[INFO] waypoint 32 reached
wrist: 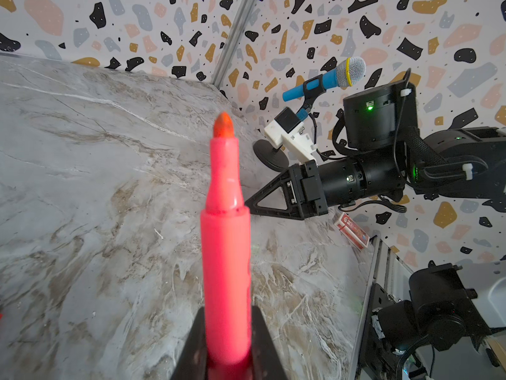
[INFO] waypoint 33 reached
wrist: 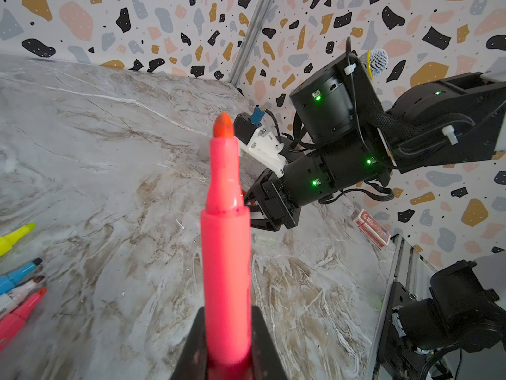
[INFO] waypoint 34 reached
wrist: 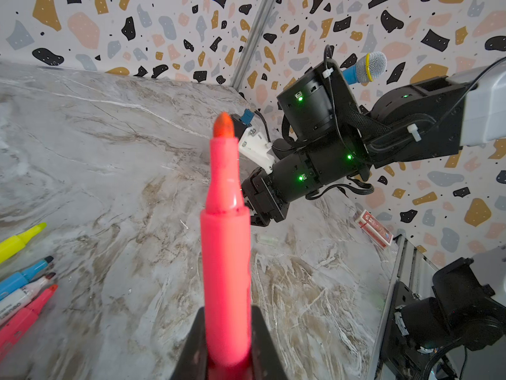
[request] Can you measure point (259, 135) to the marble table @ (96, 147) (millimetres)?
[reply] 255
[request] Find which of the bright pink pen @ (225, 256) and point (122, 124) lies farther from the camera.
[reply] point (122, 124)
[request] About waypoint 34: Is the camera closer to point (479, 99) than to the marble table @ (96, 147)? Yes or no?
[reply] yes
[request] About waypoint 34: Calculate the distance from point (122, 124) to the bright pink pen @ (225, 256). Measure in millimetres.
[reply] 418
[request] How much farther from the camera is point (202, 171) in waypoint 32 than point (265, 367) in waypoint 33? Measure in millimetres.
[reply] 358
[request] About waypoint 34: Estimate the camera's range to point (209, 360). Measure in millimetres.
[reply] 67
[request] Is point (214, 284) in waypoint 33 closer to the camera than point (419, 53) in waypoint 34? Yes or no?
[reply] yes
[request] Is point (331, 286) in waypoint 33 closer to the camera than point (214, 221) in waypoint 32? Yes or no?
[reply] no
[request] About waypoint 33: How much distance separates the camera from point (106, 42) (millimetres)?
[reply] 461
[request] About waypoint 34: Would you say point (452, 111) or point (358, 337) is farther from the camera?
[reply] point (358, 337)
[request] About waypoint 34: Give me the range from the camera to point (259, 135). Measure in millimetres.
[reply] 304
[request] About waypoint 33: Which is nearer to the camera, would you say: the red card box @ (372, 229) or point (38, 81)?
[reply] point (38, 81)
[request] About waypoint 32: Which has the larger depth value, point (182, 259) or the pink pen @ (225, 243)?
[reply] point (182, 259)
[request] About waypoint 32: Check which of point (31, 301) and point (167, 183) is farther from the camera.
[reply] point (167, 183)
